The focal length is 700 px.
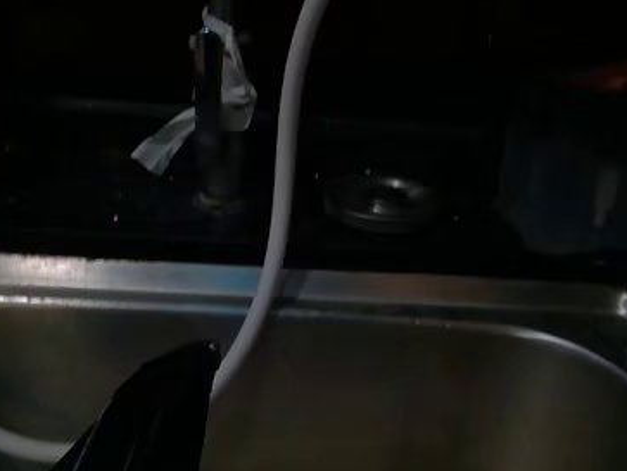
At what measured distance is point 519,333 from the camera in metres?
0.388

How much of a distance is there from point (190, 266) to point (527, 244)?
8.00 inches

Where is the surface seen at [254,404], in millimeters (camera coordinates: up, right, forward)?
(-100, -35, 416)

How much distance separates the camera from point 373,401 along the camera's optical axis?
1.355ft

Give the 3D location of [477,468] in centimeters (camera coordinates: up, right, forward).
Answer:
(-14.4, 10.2, 42.1)

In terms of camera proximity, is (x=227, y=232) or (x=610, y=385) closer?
(x=610, y=385)

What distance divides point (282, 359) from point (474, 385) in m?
0.114

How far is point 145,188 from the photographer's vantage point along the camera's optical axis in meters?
0.456

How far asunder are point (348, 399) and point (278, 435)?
49mm

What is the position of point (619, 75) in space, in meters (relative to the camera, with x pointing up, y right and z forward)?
(0.095, 0.181, 0.402)

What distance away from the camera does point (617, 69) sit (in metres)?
0.410

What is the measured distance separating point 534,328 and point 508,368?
0.028m

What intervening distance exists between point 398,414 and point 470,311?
0.078 metres

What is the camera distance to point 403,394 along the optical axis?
410 mm

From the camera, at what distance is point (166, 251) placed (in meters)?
0.418

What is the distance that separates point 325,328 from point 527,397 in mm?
124

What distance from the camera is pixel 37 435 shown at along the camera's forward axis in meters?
0.414

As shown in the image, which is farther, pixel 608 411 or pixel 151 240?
pixel 151 240

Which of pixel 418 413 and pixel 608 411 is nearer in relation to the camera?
pixel 608 411

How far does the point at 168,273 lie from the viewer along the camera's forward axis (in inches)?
16.08

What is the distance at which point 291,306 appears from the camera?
400 millimetres
